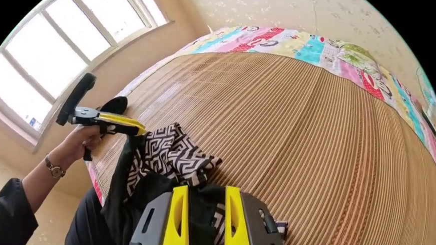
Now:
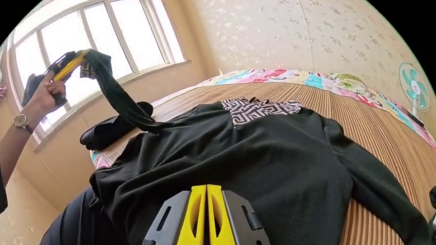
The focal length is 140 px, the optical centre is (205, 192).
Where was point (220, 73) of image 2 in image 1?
[209, 30]
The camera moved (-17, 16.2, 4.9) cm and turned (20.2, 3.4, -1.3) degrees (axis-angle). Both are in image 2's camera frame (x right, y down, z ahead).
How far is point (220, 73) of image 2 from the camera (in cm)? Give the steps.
Same point in image 1: (209, 30)
Lens distortion: too large to triangulate
Depth: about 139.7 cm
